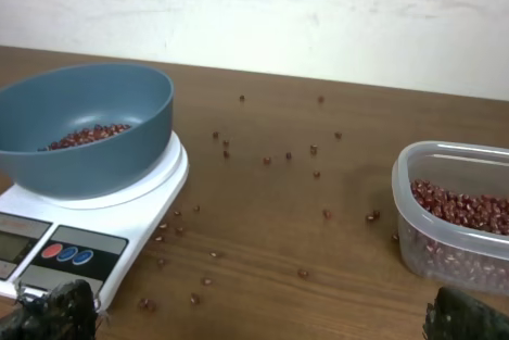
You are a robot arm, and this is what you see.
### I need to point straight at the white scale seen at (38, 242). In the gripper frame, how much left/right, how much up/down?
left 0.188 m / down 0.101 m

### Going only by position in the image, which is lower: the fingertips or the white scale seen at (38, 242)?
the fingertips

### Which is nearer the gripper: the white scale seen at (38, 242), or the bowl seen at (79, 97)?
white scale

